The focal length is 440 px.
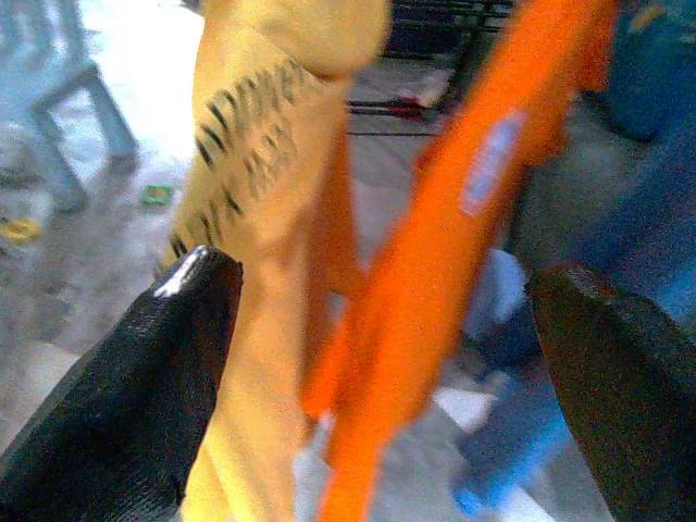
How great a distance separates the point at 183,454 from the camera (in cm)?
7.2

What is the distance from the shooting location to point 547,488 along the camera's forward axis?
774 mm

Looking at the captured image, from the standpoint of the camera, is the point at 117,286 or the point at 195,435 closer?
the point at 195,435

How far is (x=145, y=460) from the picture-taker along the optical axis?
6.0cm

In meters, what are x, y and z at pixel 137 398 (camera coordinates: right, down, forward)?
(-0.027, 0.018, 0.057)

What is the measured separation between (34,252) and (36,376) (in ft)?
1.07

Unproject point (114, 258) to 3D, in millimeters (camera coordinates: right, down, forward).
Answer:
(-543, 3, 1020)

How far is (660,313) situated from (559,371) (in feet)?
0.08

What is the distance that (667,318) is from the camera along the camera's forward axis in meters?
0.07

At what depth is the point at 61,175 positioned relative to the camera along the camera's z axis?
104.6cm

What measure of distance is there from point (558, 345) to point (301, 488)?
0.75 meters

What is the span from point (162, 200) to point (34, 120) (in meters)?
0.32

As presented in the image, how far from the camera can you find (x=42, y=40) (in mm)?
1087

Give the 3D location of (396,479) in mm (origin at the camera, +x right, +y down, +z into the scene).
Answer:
(83, 384, 759)

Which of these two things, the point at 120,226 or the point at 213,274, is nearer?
the point at 213,274

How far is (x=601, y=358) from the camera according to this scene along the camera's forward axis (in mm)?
75

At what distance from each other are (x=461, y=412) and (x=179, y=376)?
2.836 feet

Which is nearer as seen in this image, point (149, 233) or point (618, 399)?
point (618, 399)

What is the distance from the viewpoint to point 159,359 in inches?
2.45

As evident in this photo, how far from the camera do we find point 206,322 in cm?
7.9

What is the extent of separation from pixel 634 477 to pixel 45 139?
120.7 centimetres
